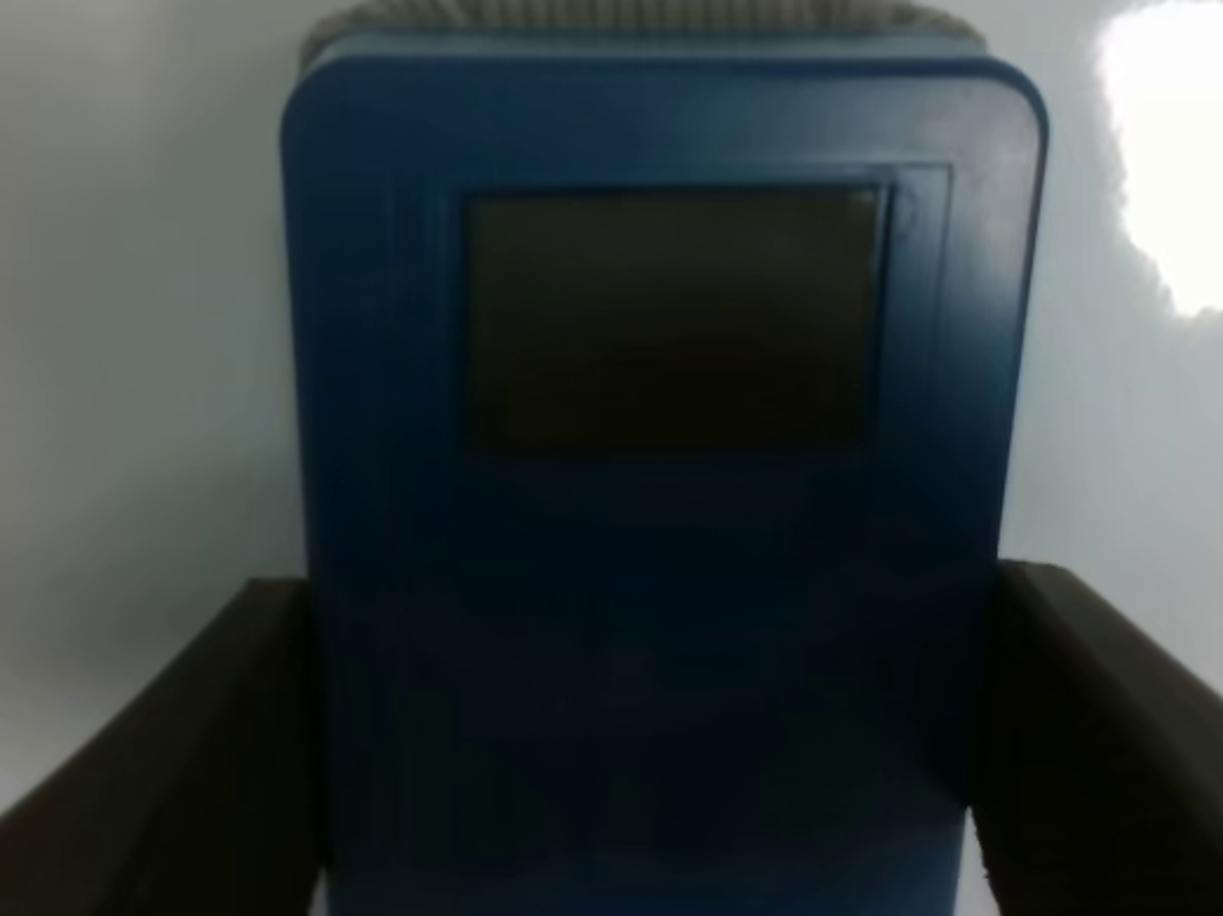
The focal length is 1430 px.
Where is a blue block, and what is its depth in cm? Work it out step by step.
Location: (660, 376)
Endpoints: (306, 473), (1003, 473)
Apparent size = 1003 - 306 = 697 px
Real size ≈ 5.2 cm
Distance = focal length * real size / apparent size = 1430 * 5.2 / 697 = 10.7 cm
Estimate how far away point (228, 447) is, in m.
0.128
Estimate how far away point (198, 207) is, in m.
0.121
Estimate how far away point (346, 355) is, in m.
0.101
